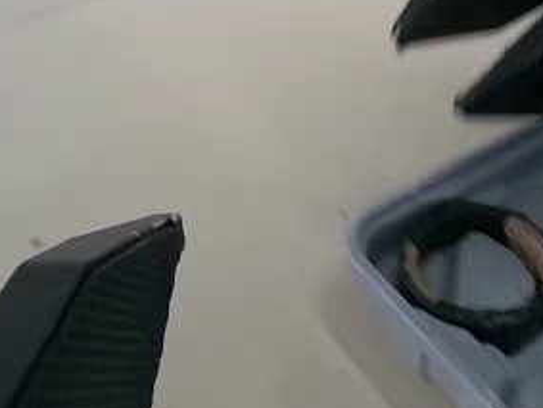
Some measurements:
The surface at (x=317, y=385) is how far from the camera?
0.178 m.
is the surface at (x=511, y=68) behind the surface at (x=311, y=290) depth-wise
(Y/N)
N.
Can you tell me which is farther away, the surface at (x=415, y=211) or the surface at (x=476, y=407)?
The surface at (x=415, y=211).
please estimate depth for the surface at (x=492, y=207)
0.199 m.
From where this photo was taken, how far away is the surface at (x=530, y=286)?
0.185 m.
